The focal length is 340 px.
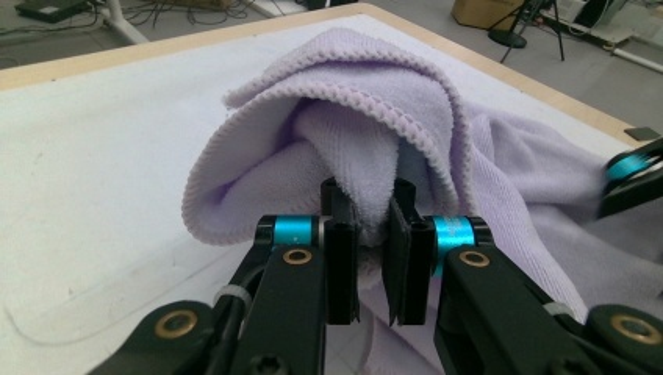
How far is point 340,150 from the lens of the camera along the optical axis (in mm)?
93

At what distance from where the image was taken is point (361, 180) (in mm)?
92

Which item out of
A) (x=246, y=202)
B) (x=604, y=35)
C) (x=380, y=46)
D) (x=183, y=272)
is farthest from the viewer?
(x=604, y=35)

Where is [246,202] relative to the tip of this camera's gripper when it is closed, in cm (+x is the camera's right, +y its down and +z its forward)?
(-4.1, -0.2, 1.0)

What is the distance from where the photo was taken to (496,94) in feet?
1.250

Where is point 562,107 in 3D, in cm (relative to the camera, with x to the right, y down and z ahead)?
(28.4, -9.9, 41.5)

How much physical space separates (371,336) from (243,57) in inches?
11.90

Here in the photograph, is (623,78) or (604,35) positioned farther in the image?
(604,35)

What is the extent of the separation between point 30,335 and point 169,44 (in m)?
0.322

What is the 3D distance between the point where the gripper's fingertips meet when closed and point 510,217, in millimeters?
58

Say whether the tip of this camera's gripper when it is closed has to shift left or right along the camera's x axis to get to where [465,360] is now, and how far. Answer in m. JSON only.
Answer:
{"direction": "right", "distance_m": 0.018}

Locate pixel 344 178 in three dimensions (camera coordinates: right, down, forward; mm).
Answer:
(4, -2, 93)

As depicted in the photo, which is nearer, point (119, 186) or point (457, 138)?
point (457, 138)

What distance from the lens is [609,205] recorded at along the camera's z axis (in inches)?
6.53

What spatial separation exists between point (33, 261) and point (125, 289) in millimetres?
51

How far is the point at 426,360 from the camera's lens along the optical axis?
168 mm

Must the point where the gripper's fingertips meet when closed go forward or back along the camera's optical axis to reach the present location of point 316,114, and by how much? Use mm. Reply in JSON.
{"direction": "back", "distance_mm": 17}

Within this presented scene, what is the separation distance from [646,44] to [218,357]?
154.69 inches

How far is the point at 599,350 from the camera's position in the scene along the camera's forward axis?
0.169 ft

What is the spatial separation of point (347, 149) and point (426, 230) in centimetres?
3.0

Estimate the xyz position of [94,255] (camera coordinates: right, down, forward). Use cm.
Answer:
(-12.6, 3.6, 17.9)

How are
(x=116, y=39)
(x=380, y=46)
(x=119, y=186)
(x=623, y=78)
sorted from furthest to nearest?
1. (x=623, y=78)
2. (x=116, y=39)
3. (x=119, y=186)
4. (x=380, y=46)

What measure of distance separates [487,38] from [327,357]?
106.56 inches

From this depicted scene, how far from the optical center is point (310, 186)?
113mm

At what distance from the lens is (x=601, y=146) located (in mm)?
339

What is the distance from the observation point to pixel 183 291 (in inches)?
6.82
